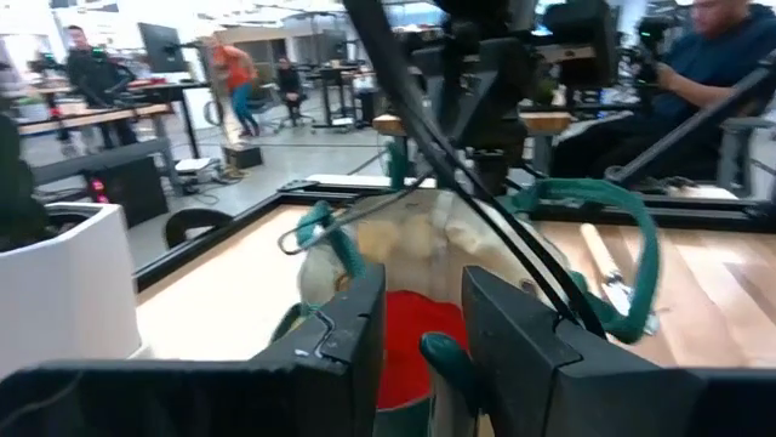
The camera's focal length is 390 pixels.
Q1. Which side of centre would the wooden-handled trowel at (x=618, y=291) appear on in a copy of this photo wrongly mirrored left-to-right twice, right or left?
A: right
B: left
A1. A

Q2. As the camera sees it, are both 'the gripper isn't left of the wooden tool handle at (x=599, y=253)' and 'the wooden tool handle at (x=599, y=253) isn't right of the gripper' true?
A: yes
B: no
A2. B

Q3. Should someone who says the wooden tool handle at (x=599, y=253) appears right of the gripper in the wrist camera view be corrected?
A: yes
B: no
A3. B

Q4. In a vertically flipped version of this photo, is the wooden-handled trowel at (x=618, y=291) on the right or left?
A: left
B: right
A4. B

